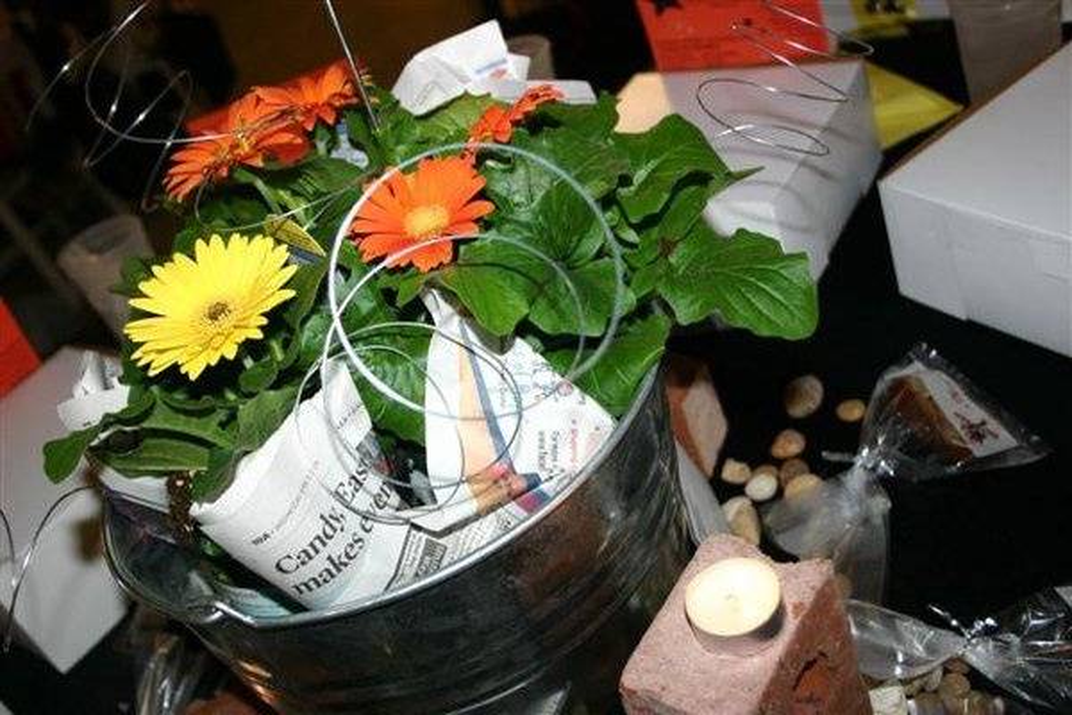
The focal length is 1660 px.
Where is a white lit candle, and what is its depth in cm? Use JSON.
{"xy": [735, 605], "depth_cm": 63.0}
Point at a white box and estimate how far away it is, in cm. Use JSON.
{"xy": [785, 174], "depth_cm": 91.5}
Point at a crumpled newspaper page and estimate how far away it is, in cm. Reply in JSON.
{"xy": [499, 424], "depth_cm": 65.3}
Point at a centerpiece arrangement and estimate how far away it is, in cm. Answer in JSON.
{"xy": [426, 251], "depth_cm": 64.8}
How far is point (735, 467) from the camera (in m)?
0.870
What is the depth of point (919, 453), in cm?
82.5
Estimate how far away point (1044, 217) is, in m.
0.821
